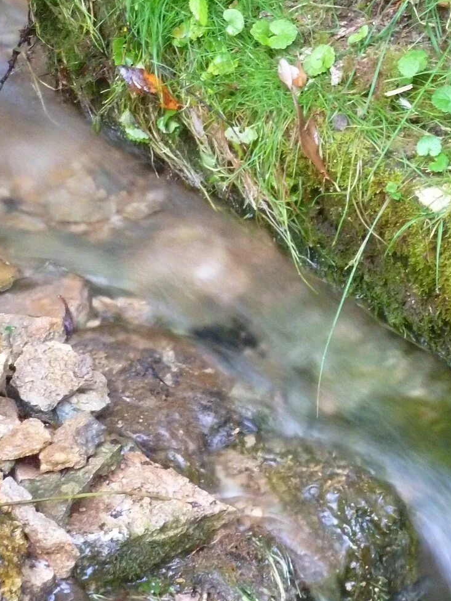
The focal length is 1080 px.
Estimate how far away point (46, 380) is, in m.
2.531
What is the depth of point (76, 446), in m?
2.373
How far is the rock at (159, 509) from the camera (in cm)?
224.0
